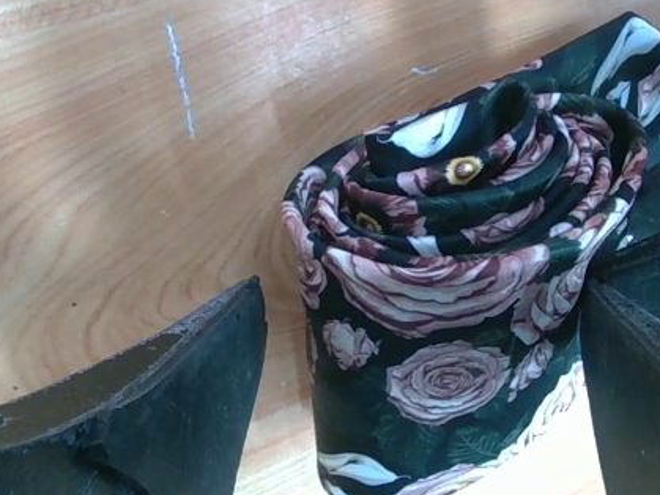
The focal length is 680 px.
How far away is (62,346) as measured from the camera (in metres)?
0.151

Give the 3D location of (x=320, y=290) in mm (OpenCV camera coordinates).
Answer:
(-1, 8, 125)

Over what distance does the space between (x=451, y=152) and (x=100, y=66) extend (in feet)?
0.229

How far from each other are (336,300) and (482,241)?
0.093ft

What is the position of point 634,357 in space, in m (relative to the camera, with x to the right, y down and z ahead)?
(0.050, 0.018, 0.106)

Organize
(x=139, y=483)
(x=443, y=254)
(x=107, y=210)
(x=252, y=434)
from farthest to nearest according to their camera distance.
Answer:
(x=252, y=434), (x=107, y=210), (x=443, y=254), (x=139, y=483)

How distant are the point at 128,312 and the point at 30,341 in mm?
19

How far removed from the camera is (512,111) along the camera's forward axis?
137mm

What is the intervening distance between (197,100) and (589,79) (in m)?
0.094

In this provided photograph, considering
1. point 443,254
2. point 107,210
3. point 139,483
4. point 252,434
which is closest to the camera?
point 139,483

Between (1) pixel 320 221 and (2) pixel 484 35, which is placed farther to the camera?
(2) pixel 484 35

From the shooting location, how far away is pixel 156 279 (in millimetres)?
154

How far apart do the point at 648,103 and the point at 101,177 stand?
13.7cm

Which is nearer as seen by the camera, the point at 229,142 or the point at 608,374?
the point at 608,374

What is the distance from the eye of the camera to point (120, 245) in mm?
149

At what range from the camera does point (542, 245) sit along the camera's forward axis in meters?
0.118

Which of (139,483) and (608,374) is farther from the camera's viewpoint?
(608,374)

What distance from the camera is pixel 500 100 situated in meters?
0.137

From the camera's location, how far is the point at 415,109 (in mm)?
162

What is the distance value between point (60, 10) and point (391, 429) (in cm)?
10.1

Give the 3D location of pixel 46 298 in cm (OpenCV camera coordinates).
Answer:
(-5.6, 1.0, 14.7)

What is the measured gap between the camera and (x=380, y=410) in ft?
0.436

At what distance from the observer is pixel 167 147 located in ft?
0.478
